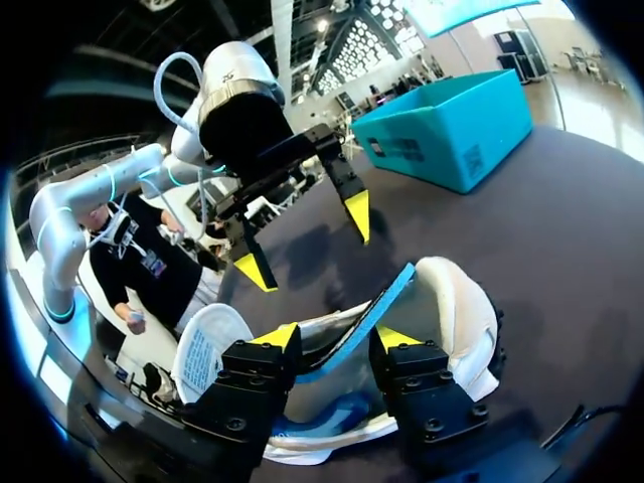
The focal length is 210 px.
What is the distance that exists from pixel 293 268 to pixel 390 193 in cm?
25.2

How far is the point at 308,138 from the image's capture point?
0.165 meters

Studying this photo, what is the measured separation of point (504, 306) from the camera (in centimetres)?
14.5

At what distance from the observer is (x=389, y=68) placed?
4.373 meters

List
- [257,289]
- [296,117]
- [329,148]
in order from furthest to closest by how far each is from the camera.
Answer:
[296,117], [257,289], [329,148]

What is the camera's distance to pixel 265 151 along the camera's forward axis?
0.169 m

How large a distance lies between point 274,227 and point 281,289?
37.9 centimetres

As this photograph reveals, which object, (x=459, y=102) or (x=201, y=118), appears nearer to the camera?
(x=201, y=118)

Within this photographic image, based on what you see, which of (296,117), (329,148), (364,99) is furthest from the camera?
(296,117)

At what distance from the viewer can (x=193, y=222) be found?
12.947ft

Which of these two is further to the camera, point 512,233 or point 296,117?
point 296,117

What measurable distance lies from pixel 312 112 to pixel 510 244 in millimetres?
7017

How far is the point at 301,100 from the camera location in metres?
5.480

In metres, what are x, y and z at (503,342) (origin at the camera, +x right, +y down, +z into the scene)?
(0.143, 0.081, 0.125)

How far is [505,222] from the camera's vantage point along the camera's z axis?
19.9 cm

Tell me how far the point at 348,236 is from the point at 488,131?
1.035 feet

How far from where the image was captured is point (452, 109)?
0.207m

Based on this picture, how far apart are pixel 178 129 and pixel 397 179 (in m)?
0.442

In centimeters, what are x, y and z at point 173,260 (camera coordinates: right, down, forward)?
(-76.7, 5.9, 78.7)

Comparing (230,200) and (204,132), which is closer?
(204,132)

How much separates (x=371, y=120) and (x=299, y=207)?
0.418m

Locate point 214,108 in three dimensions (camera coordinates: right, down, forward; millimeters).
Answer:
(-83, -96, 104)

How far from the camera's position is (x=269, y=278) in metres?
0.171
